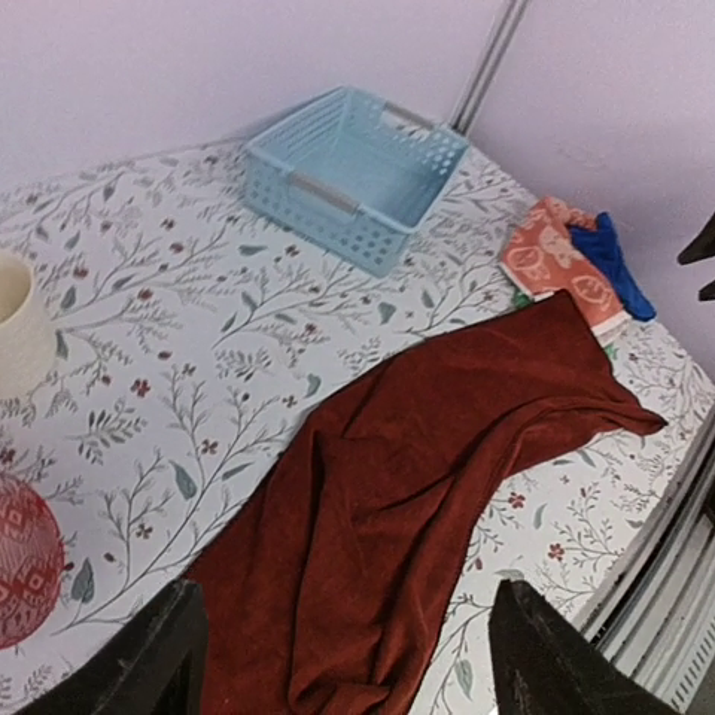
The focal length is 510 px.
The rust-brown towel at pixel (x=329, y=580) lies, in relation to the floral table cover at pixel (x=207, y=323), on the right side of it in the image.
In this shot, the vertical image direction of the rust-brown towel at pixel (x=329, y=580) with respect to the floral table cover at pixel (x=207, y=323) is down.
